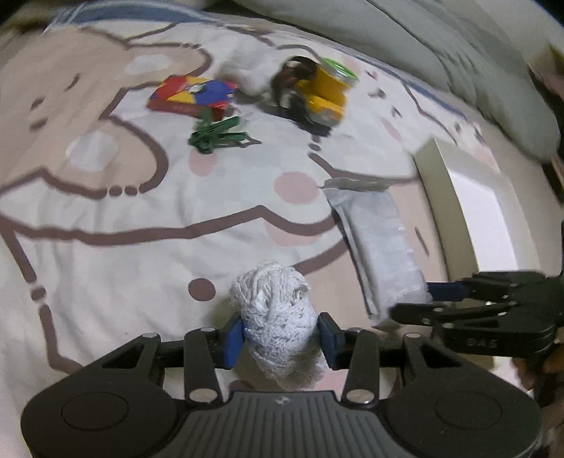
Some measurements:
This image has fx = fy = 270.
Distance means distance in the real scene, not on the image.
The distance of point (238, 431) from point (64, 174) is about 254 mm.
Measured from the camera, point (455, 216) is 276 mm away.
The distance from the camera to point (325, 194) comes out to 267 mm.
The depth of point (238, 431) is 44 mm.
